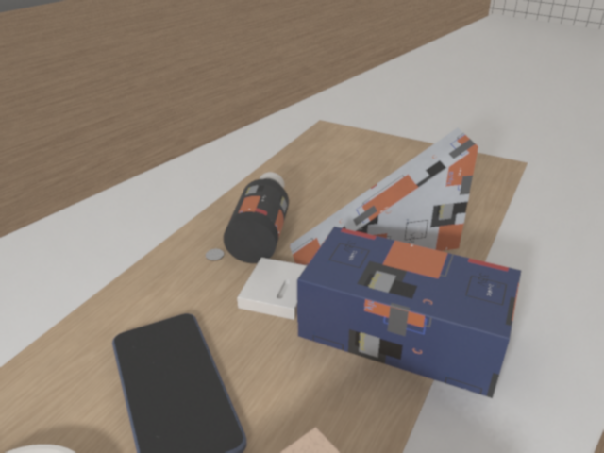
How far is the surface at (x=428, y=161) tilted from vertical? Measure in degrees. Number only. 56
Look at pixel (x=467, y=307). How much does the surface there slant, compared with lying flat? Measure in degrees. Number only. 0
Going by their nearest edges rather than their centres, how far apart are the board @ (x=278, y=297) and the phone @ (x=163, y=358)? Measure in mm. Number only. 39
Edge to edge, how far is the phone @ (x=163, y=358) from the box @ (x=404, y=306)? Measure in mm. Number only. 72
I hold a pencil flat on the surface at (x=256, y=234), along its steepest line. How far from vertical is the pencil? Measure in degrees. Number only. 0
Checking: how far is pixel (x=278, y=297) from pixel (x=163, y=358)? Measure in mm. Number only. 112
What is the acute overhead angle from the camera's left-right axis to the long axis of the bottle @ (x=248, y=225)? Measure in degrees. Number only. 82
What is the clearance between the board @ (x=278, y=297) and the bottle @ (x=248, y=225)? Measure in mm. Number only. 4
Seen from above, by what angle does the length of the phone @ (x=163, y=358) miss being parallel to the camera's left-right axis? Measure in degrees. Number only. 65
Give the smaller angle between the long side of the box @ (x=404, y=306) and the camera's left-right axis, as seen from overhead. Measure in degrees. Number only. 24
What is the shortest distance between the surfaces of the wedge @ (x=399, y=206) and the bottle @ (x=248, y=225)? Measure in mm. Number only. 16
